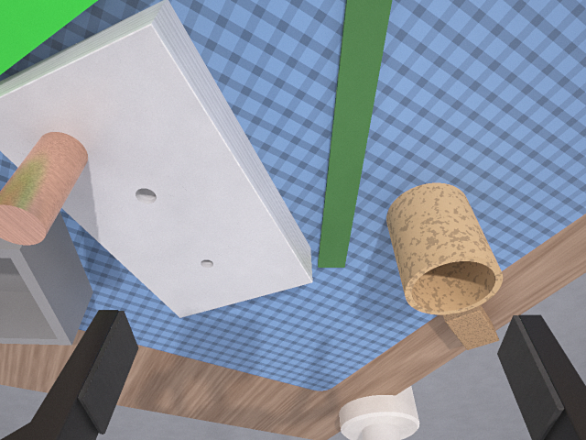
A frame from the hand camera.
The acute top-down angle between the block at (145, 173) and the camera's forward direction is 22°.
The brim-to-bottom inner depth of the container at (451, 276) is 0.06 meters.
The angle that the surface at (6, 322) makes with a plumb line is 0°.
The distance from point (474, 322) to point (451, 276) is 0.09 meters.
